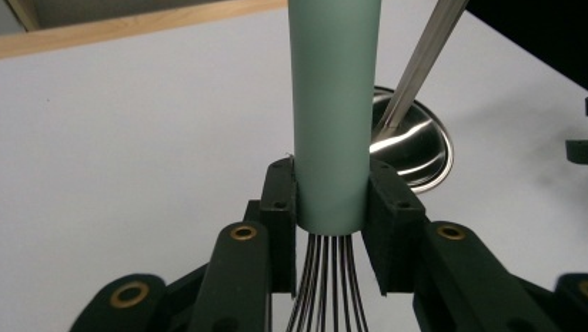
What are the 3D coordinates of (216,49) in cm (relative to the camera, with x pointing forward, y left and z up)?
(37.4, 9.4, 14.1)

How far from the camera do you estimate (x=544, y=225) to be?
0.927 ft

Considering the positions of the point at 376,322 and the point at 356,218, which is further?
the point at 376,322

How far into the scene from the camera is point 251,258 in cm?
6.2

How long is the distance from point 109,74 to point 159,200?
0.556 feet

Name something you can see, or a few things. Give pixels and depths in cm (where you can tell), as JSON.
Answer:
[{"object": "whisk handle", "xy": [334, 124], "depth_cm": 8.3}, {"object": "wires", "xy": [326, 295]}]

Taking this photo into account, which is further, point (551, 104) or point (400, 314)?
point (551, 104)

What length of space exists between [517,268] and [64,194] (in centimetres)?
37.5

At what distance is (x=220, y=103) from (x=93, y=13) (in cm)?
151.0

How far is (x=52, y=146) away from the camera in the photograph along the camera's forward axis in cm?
27.1

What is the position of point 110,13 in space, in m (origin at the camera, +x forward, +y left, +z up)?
(1.424, 0.845, 0.704)

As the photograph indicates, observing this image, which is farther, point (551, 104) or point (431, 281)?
point (551, 104)

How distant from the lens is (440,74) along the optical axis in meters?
0.395

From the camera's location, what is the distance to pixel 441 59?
417 millimetres

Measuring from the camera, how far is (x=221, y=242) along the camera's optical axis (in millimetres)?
67

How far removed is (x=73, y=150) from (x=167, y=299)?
273 millimetres

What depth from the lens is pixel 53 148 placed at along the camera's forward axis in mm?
270

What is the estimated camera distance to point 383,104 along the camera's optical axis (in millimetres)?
338
